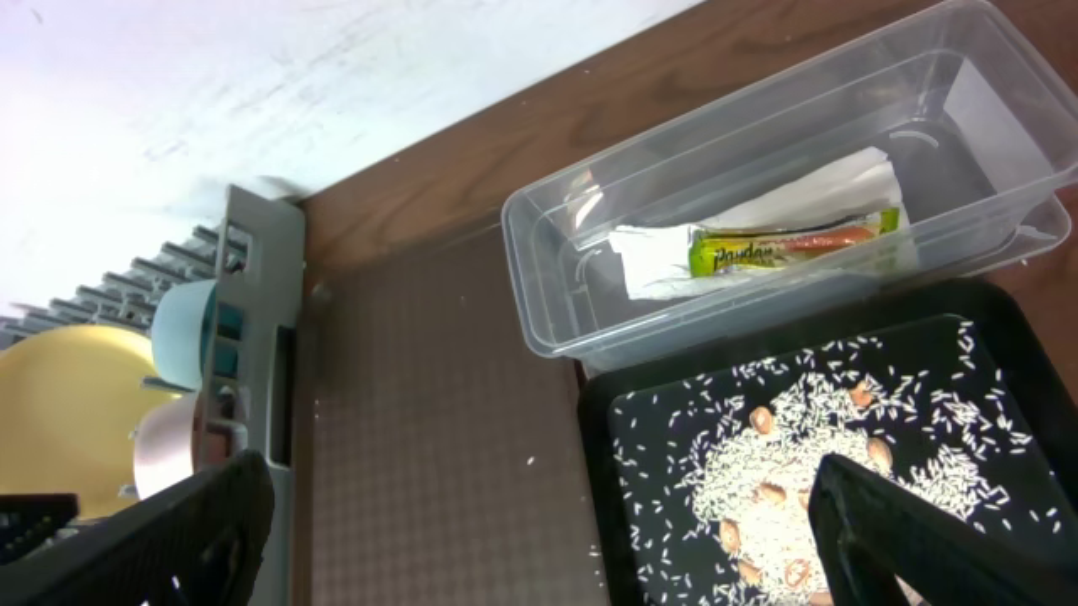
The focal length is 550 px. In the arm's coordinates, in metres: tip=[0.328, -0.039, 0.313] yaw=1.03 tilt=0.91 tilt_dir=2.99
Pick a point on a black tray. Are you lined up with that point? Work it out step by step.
Black tray: pixel (967, 300)
Spot straight below the gripper: (744, 520)
Gap right in the image: about 0.149 m
Gap up in the image: about 0.128 m
Image right, in the arm's axes = (cos(yaw), sin(yaw)) = (cos(1.03), sin(1.03)) = (0.515, 0.857)
Image up, in the arm's axes = (-sin(yaw), cos(yaw)) = (-0.857, 0.515)
Move = gap right * image right + gap up * image up = 0.149 * (0.515, 0.857) + 0.128 * (-0.857, 0.515) = (-0.033, 0.194) m
Goal = tip + move = (0.328, -0.039) + (-0.033, 0.194) = (0.295, 0.155) m
Length of the move = sqrt((-0.033)^2 + 0.194^2) = 0.197 m
Lined up (within 0.02 m)? 0.197 >= 0.02, so no
